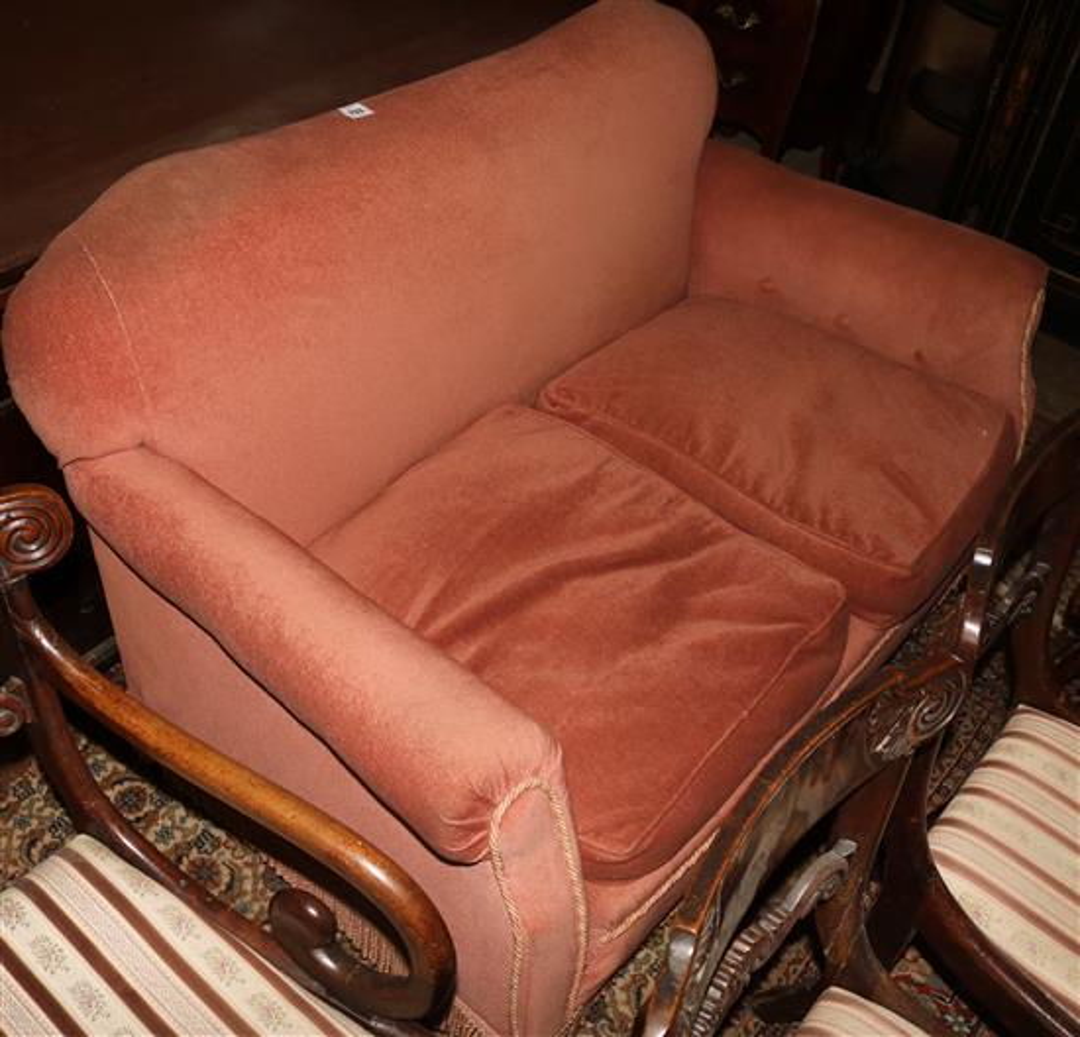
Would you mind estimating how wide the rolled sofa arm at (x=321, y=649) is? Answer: 0.5 ft.
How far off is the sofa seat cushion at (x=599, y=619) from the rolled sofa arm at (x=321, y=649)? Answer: 1.5 ft.
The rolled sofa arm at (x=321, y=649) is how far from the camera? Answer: 6.2 ft.
